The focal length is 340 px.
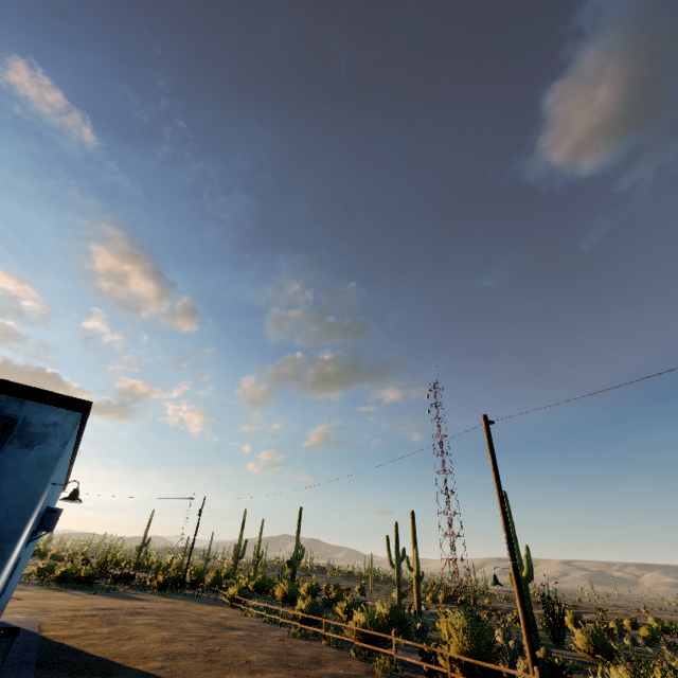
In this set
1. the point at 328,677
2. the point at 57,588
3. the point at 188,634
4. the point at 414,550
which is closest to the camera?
the point at 328,677

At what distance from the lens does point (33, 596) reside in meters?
22.2

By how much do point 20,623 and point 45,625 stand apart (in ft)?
2.84

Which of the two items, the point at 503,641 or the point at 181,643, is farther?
the point at 503,641

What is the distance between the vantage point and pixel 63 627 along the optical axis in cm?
1341

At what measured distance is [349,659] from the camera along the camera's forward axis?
1276 centimetres

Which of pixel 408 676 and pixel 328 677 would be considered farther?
pixel 408 676

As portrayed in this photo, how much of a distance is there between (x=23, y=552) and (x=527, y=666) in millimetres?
15527

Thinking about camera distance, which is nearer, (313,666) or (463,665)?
(463,665)

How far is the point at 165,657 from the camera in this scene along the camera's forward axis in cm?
1004

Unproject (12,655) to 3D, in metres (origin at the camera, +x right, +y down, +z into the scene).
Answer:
(-8.86, 8.57, 9.19)

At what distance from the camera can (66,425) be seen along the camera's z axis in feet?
22.9

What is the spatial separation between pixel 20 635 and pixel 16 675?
225 inches

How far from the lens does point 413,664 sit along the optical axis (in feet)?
43.5

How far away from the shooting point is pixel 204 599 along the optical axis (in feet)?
102

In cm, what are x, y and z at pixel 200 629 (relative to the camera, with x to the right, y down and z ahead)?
(-621, 1305, 1522)

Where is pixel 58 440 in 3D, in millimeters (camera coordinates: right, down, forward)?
(-5634, 2034, 6816)

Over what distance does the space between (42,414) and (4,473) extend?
1.14 meters

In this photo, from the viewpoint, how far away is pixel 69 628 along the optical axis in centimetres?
1329

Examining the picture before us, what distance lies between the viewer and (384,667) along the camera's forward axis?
1123 cm

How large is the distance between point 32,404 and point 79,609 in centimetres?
1861

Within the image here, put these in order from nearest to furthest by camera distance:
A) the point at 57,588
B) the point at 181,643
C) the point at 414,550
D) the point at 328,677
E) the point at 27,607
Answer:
the point at 328,677, the point at 181,643, the point at 27,607, the point at 57,588, the point at 414,550

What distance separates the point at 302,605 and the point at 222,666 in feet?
41.9
